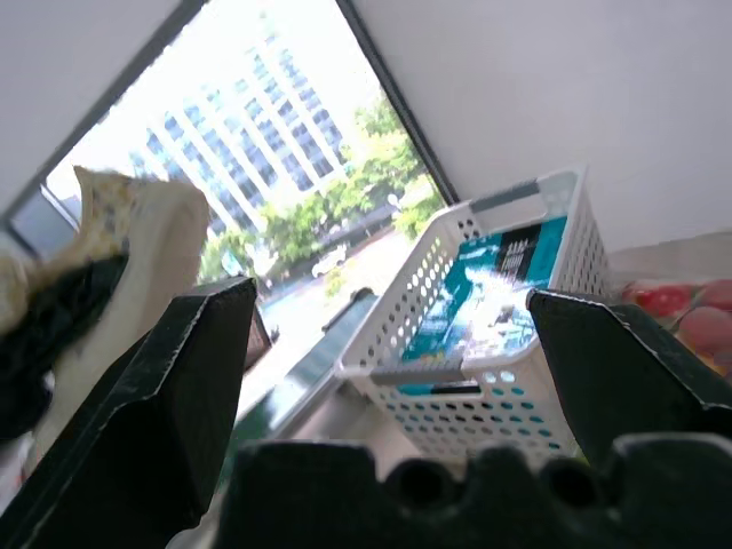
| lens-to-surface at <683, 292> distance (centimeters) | 34.4 |
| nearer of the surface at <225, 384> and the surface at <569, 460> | surface at <569, 460> |
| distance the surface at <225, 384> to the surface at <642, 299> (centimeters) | 37.6 |
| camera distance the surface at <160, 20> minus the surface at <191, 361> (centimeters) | 79.4 |
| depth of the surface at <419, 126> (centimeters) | 80.2 |
